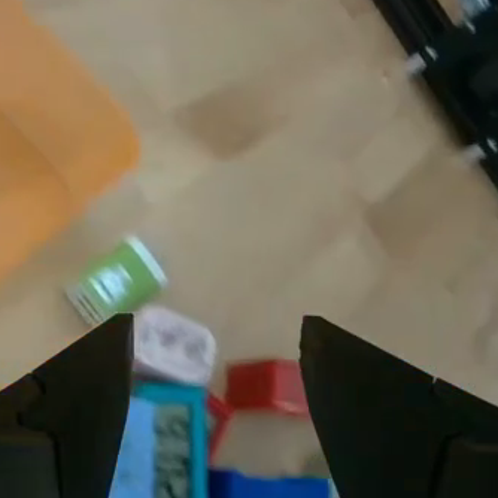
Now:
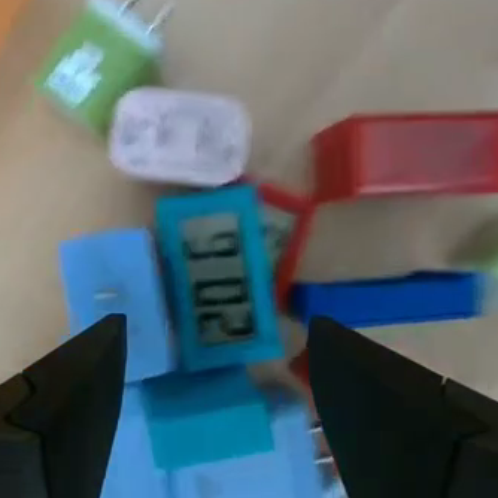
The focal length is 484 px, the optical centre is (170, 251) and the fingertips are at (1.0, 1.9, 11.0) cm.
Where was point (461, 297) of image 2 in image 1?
[315, 496]
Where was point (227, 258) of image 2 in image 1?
[180, 440]
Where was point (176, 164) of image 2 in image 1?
[172, 363]
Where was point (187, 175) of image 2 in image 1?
[177, 372]
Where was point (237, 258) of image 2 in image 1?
[186, 442]
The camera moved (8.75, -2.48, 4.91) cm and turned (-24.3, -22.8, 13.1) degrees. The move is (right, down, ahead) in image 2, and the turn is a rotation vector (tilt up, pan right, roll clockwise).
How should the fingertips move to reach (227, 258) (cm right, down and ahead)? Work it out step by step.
Same point in image 1: (180, 440)
Lens distortion: small
Corrected for the turn = (180, 440) rotated by (24.3, 22.8, -13.1) degrees = (400, 202)
Disparity in x = 400 - 227 = 173 px
Pixels from centre = 400 - 170 = 230 px
Depth = (focal length × move right - pixels from centre × move ahead) / disparity = (484 × 8.75 - 230 × 4.91) / 173 = (4235 - 1129.3) / 173 = 3105.7 / 173 = 18.0 cm
Right of the camera = (x - centre x) × depth / focal length = (227 - 170) × 18.0 / 484 = 2.1 cm
Down from the camera = (y - centre y) × depth / focal length = (258 - 251) × 18.0 / 484 = 0.3 cm
Offset = (right, down, depth) - fingertips = (2.1, 0.3, 18.0) - (1.0, 1.9, 11.0) = (1.1, -1.6, 7.0) cm
Between the fingers? no
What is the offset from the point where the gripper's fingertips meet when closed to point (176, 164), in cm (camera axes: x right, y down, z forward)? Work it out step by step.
Same point in image 1: (172, 363)
Lens distortion: small
Corrected for the turn = (172, 363) rotated by (24.3, 22.8, -13.1) degrees = (380, 126)
Disparity in x = 380 - 176 = 204 px
Pixels from centre = 380 - 170 = 210 px
Depth = (focal length × move right - pixels from centre × move ahead) / disparity = (484 × 8.75 - 210 × 4.91) / 204 = (4235 - 1031.1) / 204 = 3203.9 / 204 = 15.7 cm
Right of the camera = (x - centre x) × depth / focal length = (176 - 170) × 15.7 / 484 = 0.2 cm
Down from the camera = (y - centre y) × depth / focal length = (164 - 251) × 15.7 / 484 = -2.8 cm
Offset = (right, down, depth) - fingertips = (0.2, -2.8, 15.7) - (1.0, 1.9, 11.0) = (-0.8, -4.7, 4.7) cm
Between the fingers? no
